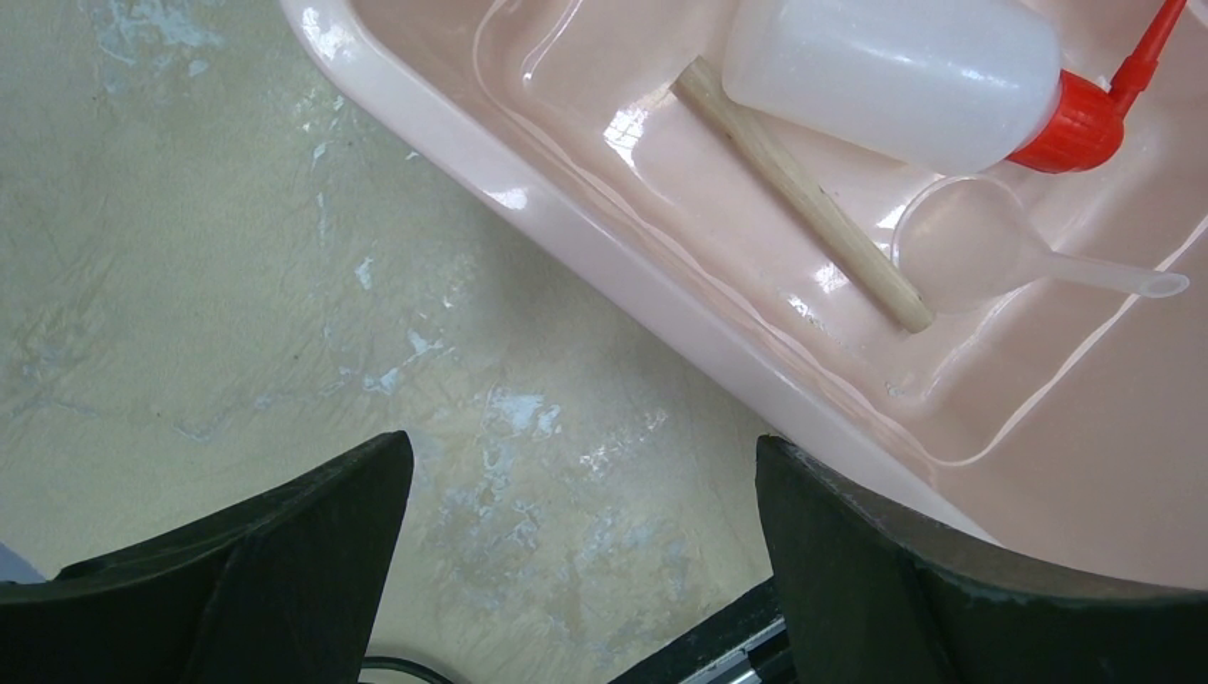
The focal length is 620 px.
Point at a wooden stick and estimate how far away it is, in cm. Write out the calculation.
Pixel: (866, 264)
Endpoints: (684, 70), (925, 328)
Size in the image = √((925 − 684)² + (328 − 70)²) = 353 px
True size ≈ 15.4 cm
Depth = focal length × true size ÷ size in the image = 620 × 15.4 ÷ 353 = 27.0 cm
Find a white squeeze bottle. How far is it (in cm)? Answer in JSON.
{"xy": [929, 79], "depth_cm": 20.4}
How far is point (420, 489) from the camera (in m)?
0.288
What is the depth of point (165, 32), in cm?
23.3
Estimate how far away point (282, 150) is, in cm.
24.6
